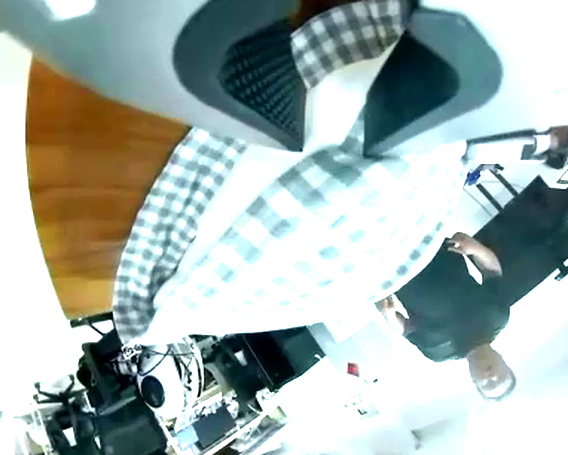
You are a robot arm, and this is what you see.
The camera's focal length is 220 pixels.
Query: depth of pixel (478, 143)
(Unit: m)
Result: 0.17
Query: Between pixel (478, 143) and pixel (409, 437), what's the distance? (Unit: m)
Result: 3.38
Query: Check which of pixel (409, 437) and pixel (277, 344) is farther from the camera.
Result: pixel (409, 437)
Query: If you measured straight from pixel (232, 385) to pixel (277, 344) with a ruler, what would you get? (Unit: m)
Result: 0.79
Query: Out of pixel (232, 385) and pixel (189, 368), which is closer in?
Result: pixel (189, 368)
